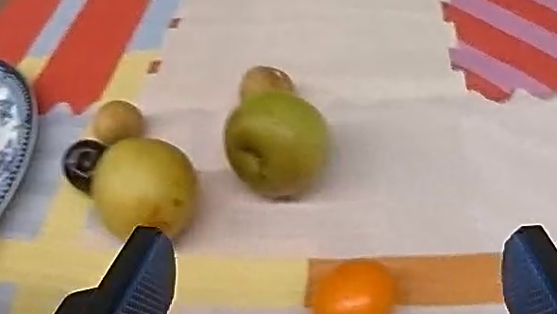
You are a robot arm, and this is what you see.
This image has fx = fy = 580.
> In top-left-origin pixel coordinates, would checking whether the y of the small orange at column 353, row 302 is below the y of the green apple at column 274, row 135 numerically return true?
No
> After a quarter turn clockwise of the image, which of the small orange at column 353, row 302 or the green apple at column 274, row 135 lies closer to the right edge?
The green apple
